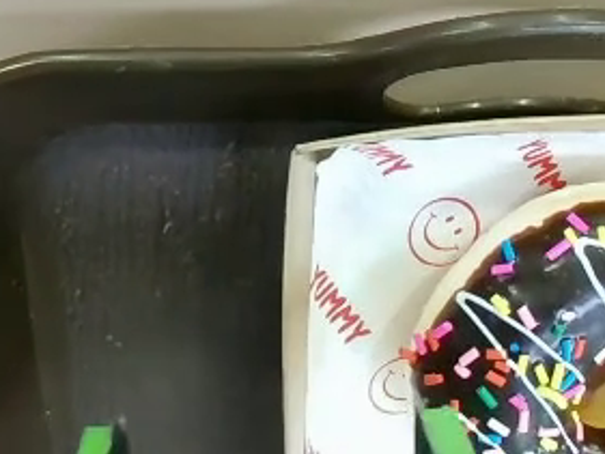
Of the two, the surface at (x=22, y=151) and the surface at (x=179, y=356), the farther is the surface at (x=179, y=356).
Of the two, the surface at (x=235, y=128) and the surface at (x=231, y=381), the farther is the surface at (x=231, y=381).
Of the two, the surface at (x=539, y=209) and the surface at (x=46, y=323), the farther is the surface at (x=46, y=323).
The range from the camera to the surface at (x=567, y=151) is 17.1 centimetres.
